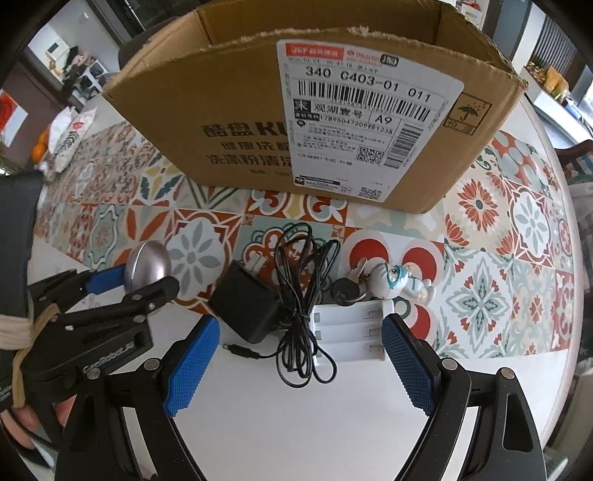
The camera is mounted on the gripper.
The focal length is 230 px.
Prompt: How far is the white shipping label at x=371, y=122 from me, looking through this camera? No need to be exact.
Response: Roughly 0.10 meters

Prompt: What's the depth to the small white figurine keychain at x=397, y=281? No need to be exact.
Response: Roughly 0.14 meters

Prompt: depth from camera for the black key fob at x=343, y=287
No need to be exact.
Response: Roughly 0.16 meters

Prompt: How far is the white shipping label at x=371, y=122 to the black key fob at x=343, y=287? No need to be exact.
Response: Roughly 0.11 meters

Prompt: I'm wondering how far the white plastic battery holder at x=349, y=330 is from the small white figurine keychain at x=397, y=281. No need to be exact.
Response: Roughly 0.05 meters

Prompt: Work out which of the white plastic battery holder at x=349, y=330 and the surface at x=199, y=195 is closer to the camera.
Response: The white plastic battery holder at x=349, y=330

